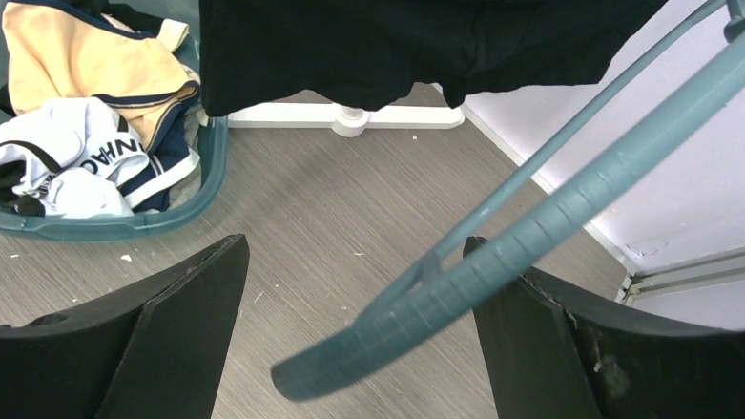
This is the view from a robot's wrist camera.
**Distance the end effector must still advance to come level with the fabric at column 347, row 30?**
0.164 m.

